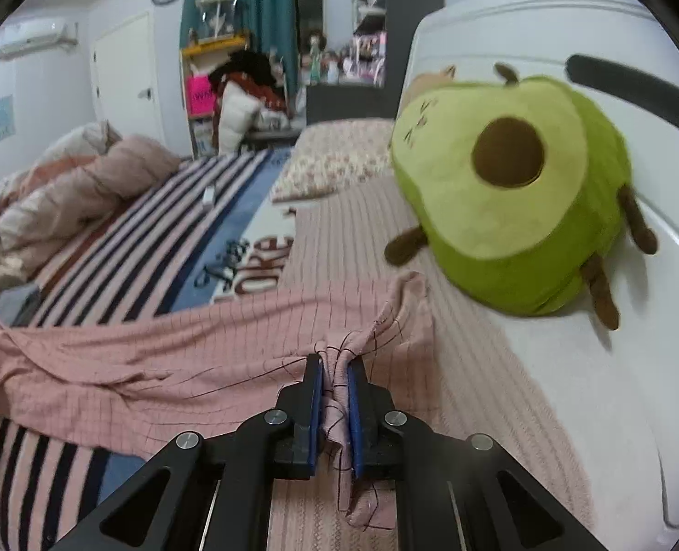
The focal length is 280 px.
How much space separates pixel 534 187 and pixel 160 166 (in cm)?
105.1

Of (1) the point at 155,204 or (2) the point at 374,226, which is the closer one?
(2) the point at 374,226

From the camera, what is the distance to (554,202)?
0.659ft

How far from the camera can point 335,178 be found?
2.082ft

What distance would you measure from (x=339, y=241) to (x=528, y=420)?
0.299 metres

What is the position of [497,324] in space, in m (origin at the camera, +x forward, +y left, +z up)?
(0.247, -0.156, -0.046)

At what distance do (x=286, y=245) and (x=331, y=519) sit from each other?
1.464 feet

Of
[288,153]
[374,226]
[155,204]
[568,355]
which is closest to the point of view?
[568,355]

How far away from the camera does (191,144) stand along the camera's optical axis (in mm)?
2384

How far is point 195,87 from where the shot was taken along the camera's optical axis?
1.897 m

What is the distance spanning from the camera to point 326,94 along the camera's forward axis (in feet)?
3.397

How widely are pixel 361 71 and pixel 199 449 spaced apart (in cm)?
147.6

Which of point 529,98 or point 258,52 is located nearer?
point 529,98

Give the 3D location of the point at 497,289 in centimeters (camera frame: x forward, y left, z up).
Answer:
(25.3, -15.9, -1.3)

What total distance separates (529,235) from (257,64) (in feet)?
6.514

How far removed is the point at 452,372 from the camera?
0.212 meters

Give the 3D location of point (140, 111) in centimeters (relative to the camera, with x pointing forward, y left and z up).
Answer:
(211.2, 210.4, 181.5)

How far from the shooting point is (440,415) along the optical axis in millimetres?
179

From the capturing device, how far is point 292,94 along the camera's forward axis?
7.241 ft

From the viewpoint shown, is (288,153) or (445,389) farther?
(288,153)

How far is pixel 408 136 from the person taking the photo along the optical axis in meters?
0.360

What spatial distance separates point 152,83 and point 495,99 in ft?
10.710

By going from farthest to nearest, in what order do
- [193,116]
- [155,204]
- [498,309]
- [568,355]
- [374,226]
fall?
[193,116], [155,204], [374,226], [498,309], [568,355]
